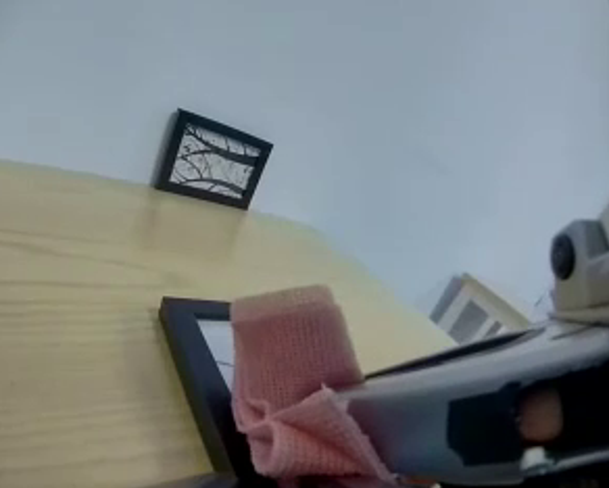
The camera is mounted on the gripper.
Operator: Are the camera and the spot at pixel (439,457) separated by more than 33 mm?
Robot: yes
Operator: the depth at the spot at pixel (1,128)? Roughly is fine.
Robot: Close to 262 mm.
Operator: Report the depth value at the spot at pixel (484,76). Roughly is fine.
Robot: Around 679 mm.
